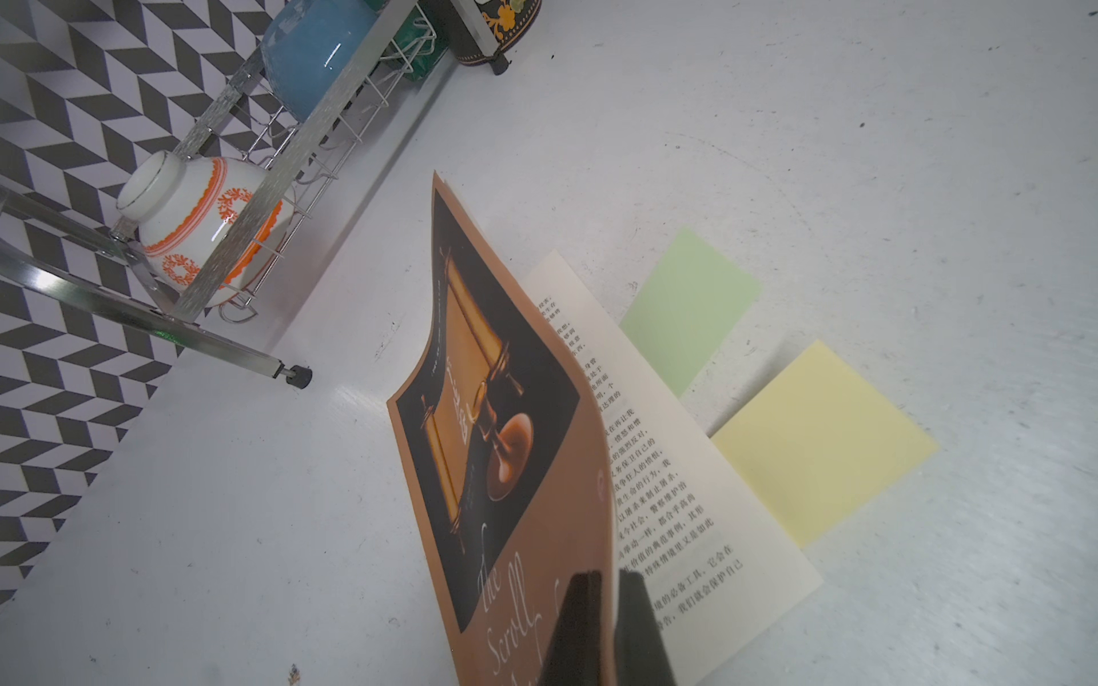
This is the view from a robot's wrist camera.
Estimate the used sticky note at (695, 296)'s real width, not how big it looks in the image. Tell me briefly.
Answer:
Looks like 2.6 in.
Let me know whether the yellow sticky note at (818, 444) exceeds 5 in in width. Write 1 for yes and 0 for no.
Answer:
0
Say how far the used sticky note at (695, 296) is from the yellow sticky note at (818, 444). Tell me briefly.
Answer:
Just about 3.3 in.
